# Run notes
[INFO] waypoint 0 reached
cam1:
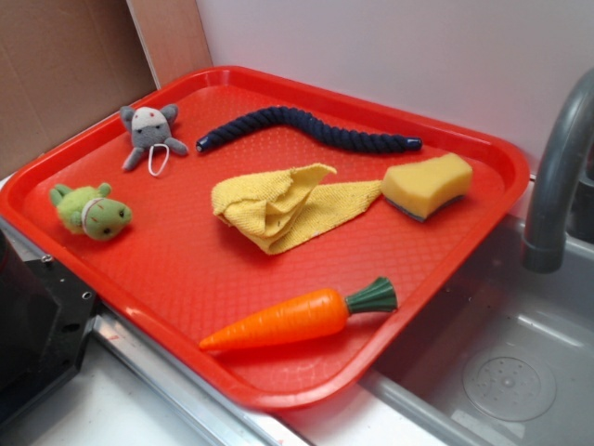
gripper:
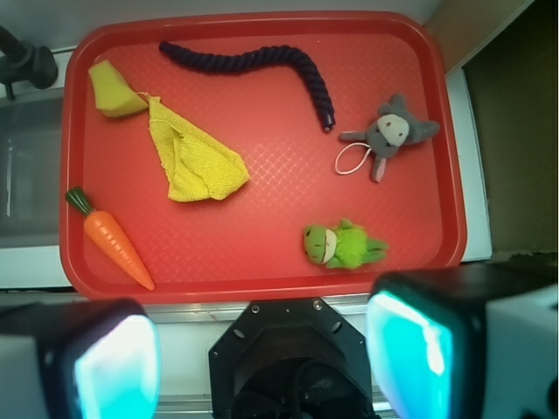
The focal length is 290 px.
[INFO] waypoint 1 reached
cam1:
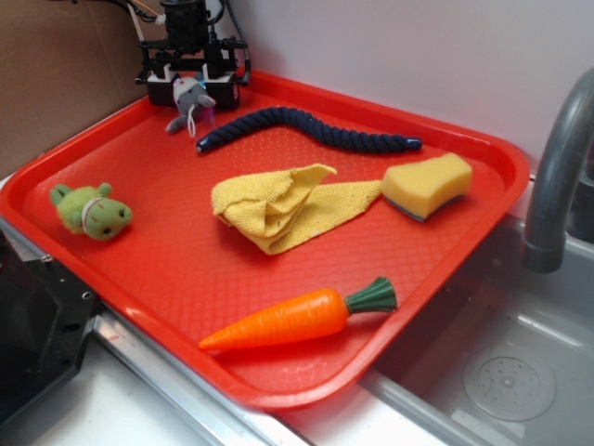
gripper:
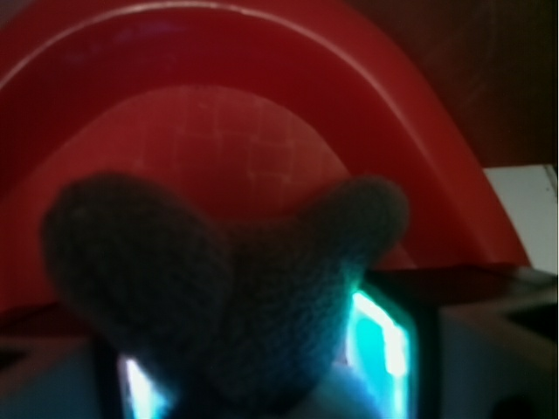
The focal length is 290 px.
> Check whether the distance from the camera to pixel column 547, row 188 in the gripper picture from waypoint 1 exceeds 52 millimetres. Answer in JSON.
{"result": true}
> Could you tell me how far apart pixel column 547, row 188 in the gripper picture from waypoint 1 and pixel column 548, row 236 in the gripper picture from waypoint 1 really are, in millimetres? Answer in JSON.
{"result_mm": 17}
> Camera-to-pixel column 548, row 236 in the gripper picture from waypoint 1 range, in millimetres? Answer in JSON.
{"result_mm": 89}
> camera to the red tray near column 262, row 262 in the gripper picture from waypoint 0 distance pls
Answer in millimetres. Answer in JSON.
{"result_mm": 295}
